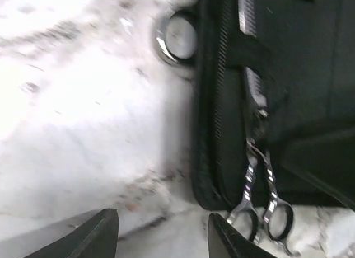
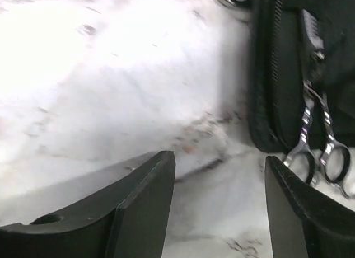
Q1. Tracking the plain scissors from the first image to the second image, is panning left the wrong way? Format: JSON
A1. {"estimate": "yes"}

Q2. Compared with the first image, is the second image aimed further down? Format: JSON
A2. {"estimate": "yes"}

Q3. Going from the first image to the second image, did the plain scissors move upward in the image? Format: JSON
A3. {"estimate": "yes"}

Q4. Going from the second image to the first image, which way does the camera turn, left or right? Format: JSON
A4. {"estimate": "right"}

